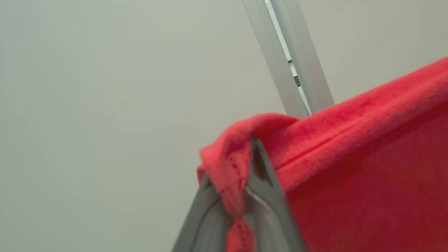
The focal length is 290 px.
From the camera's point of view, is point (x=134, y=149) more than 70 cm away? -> No.
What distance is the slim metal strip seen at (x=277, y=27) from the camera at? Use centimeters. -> 47.0
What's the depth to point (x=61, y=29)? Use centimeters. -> 45.7
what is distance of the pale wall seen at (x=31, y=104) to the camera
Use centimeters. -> 45.9
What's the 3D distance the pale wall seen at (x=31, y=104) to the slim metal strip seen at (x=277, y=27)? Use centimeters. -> 41.6
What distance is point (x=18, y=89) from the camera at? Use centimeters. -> 45.7
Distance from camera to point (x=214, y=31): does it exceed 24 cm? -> Yes.
